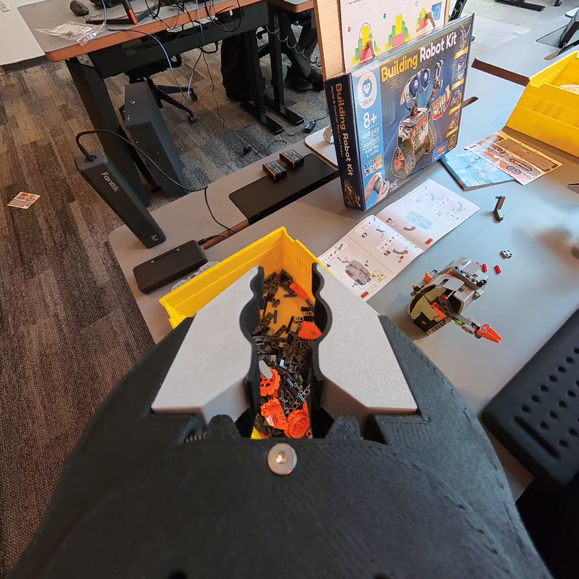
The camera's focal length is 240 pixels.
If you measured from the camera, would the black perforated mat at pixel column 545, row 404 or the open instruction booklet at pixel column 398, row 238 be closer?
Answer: I'd say the black perforated mat.
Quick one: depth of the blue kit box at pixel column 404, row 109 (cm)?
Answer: 44.1 centimetres or so.
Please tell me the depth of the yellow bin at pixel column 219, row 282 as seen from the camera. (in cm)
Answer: Roughly 37.5 centimetres from the viewpoint.
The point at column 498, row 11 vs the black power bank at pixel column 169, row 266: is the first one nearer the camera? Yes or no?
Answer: No.
